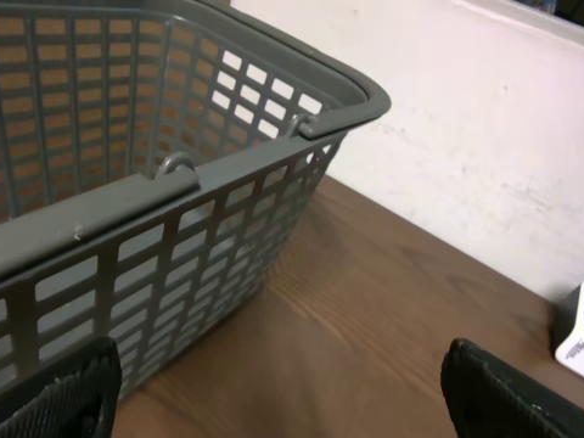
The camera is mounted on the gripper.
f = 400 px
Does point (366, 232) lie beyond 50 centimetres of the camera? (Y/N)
Y
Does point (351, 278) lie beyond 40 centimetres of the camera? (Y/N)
Y
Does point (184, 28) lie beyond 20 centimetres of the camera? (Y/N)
Y
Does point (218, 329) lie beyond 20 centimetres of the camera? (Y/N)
Y
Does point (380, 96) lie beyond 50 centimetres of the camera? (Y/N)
N
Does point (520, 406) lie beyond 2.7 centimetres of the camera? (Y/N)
Y
